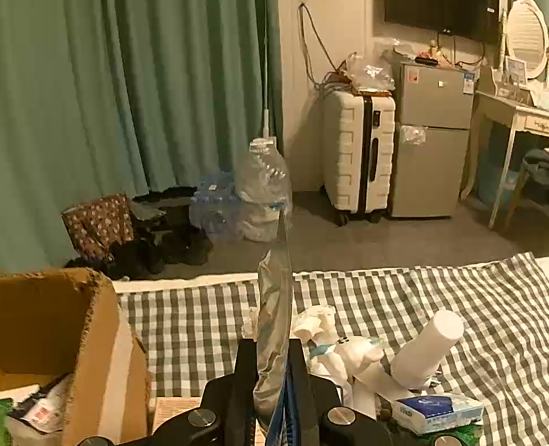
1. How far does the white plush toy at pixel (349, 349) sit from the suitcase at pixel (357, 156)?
around 136.6 centimetres
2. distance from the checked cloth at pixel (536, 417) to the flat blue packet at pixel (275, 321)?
around 35.3 centimetres
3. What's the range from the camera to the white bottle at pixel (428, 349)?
around 26.6 centimetres
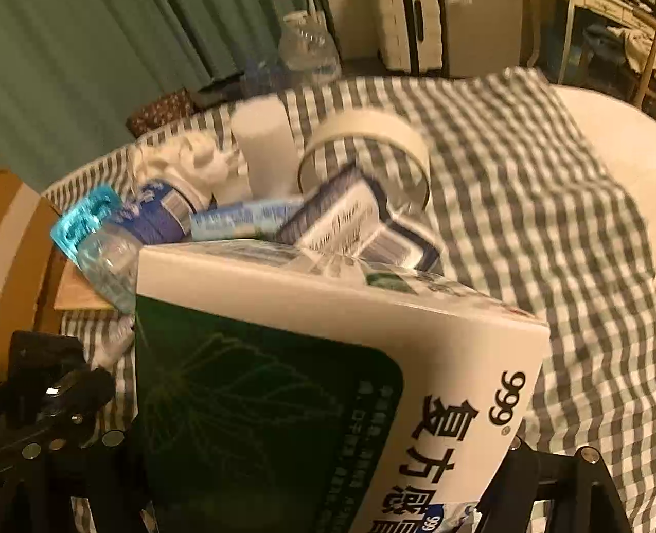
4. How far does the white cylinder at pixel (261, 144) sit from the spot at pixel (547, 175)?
around 21.3 centimetres
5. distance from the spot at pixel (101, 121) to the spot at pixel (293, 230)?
around 140.4 centimetres
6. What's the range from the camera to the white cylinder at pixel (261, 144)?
around 16.0 centimetres
